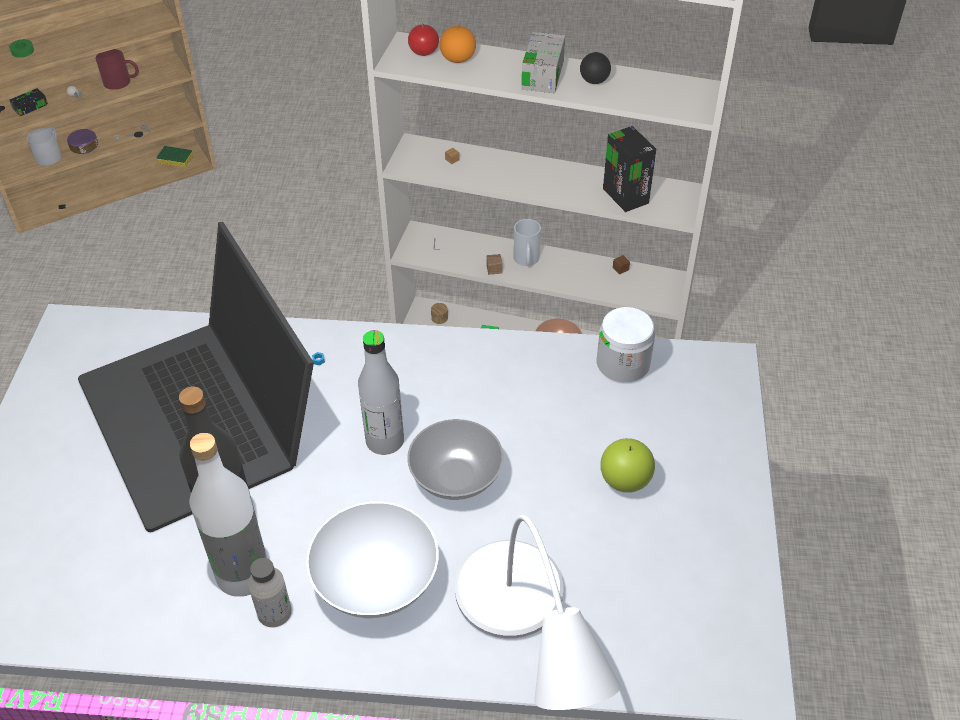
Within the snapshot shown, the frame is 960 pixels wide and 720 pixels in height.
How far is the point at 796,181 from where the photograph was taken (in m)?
3.567

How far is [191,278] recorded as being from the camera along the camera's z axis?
3291 millimetres

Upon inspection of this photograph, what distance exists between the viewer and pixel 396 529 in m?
1.608

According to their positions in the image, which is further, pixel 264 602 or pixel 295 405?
pixel 295 405

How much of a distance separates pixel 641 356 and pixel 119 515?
82.8 cm

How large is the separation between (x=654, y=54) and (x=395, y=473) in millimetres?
2765

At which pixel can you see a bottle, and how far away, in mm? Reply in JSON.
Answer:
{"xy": [380, 398], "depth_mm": 1631}

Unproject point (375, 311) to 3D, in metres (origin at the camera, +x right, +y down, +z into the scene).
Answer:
(-0.296, -0.137, 3.197)

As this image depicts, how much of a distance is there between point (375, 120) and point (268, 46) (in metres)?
1.714

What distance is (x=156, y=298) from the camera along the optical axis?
323.7 cm

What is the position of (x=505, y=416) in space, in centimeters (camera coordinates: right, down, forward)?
(4.0, 8.9, 178.0)

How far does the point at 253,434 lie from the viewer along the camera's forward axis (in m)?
1.742

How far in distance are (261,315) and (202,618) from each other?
0.447m

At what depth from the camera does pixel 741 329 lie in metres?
3.141

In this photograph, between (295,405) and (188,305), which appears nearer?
(295,405)

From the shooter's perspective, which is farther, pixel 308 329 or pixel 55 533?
pixel 308 329

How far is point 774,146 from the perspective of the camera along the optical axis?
3.687 m

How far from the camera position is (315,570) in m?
1.548

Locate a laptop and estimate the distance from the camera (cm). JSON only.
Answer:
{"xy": [233, 380], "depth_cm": 181.7}
